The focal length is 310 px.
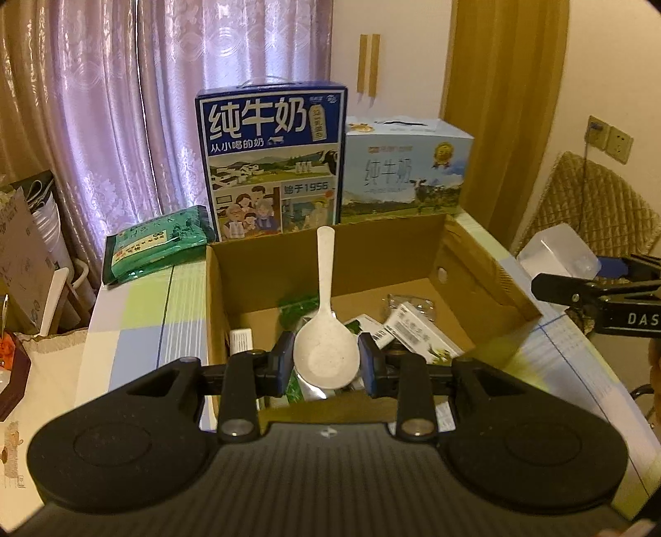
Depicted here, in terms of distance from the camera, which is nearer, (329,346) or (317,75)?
(329,346)

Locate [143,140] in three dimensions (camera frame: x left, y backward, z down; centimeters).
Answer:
(81.7, -110.4, -55.0)

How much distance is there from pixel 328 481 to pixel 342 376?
0.340 feet

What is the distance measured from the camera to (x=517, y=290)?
310mm

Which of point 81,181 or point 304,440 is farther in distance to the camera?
point 81,181

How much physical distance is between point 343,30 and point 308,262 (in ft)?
3.571

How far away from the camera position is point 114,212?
1.255 metres

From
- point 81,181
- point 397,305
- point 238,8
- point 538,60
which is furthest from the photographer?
point 81,181

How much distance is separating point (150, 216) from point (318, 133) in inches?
48.98

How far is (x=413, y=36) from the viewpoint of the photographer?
0.628 meters

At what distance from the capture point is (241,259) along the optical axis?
1.217 ft

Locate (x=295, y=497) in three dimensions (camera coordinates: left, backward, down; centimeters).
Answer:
(0.6, -4.1, 4.0)

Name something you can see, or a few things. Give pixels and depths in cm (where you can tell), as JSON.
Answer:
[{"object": "clear case", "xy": [558, 252]}, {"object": "open cardboard box", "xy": [488, 264], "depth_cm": 35.7}, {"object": "white plastic spoon", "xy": [324, 331], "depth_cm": 16.7}, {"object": "checked tablecloth", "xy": [141, 326], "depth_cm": 39.8}, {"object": "quilted chair", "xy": [595, 203]}, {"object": "green packet", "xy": [157, 244], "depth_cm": 46.9}]

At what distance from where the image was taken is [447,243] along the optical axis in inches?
17.00

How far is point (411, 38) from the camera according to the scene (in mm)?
640

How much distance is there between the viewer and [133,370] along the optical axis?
34.0 cm

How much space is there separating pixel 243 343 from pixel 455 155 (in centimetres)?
50.9

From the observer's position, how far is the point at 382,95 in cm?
86.3
